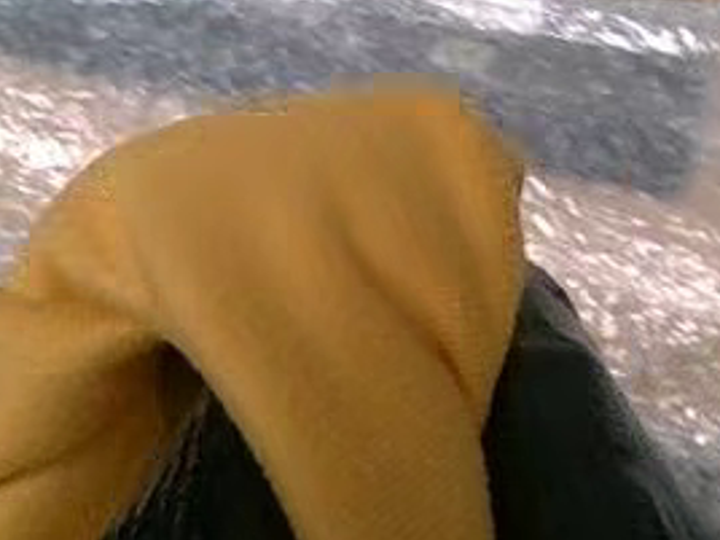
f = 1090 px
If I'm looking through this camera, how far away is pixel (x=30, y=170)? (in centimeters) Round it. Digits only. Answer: 32
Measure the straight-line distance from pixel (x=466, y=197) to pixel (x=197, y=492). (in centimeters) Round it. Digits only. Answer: 3
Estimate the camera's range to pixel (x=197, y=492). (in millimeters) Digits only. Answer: 65
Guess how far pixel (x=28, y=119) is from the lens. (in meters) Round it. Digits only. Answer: 0.32
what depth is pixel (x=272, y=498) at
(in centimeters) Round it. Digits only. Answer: 6
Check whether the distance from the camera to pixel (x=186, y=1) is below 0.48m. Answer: yes
